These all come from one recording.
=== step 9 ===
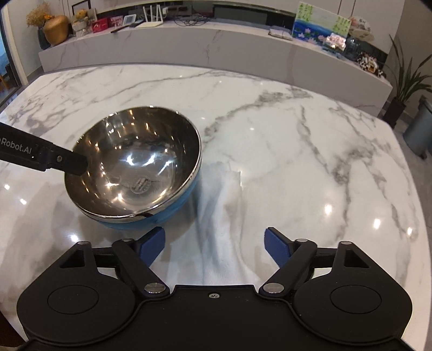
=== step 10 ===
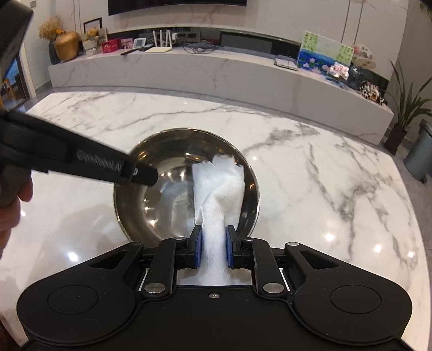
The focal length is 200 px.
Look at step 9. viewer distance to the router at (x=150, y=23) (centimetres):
109.8
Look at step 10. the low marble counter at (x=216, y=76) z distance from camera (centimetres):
123.6
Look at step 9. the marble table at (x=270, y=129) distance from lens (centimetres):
29.0
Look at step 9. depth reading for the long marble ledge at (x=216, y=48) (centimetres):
111.7
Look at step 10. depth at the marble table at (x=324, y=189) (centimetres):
28.6
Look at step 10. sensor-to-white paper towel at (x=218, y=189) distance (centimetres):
15.1
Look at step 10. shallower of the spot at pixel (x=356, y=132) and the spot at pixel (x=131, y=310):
spot at pixel (x=131, y=310)
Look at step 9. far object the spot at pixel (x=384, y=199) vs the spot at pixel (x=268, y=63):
spot at pixel (x=268, y=63)
